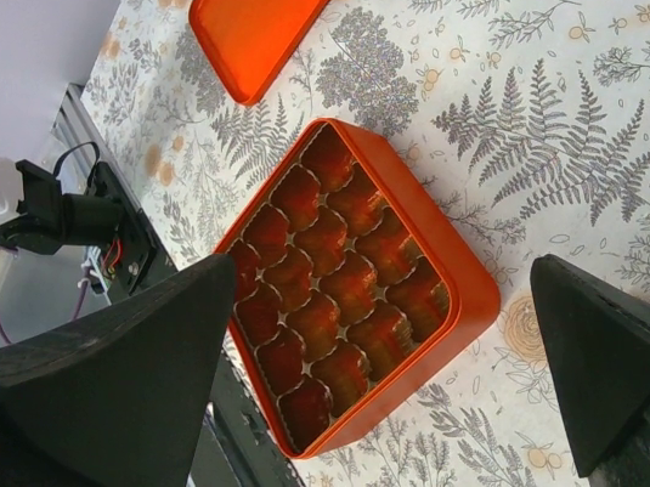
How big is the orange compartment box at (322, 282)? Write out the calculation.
Actual size ~ 19.2 cm
Endpoints: (252, 199), (414, 390)
Apparent size = sqrt((414 - 252)**2 + (390 - 199)**2) = 250 px
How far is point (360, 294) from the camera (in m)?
0.369
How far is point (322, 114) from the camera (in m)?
0.469
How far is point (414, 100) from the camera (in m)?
0.409
